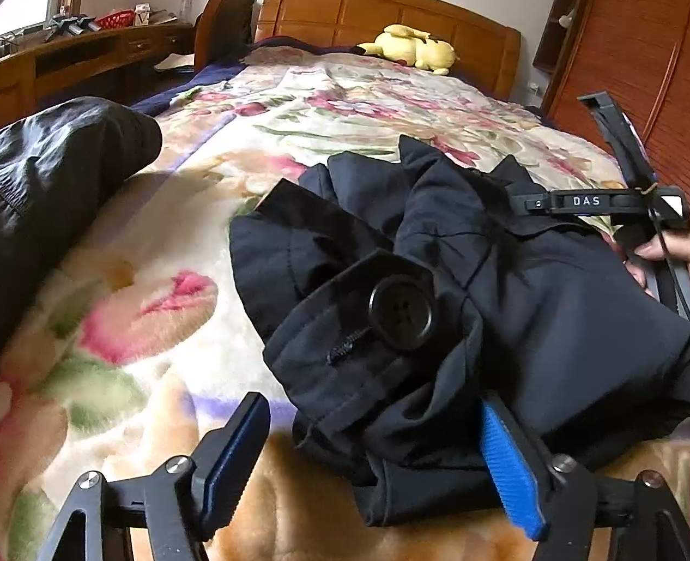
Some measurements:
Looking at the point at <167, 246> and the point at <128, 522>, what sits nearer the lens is the point at <128, 522>.
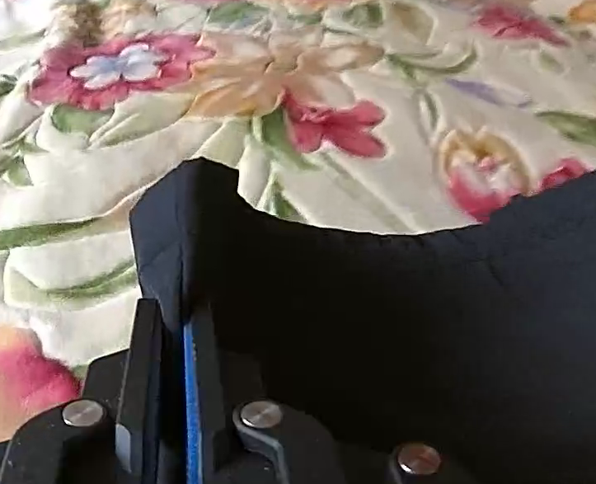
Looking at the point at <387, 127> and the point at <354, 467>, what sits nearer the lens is the point at <354, 467>.
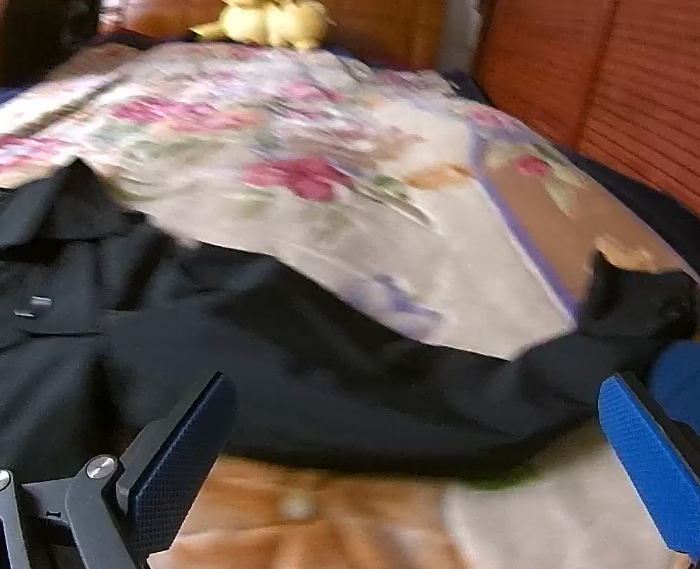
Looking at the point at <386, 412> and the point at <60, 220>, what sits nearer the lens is the point at <386, 412>.
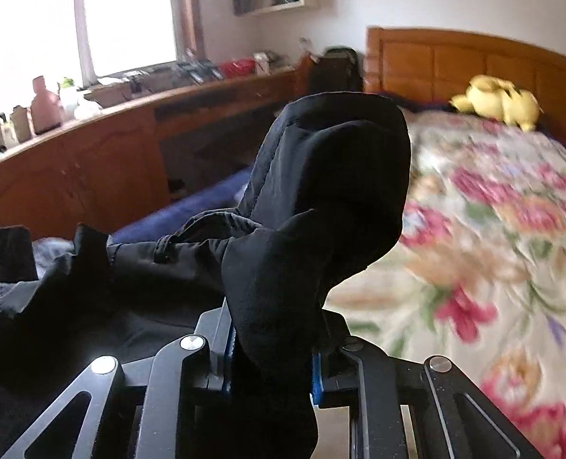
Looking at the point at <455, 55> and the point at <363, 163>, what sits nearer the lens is the point at <363, 163>.
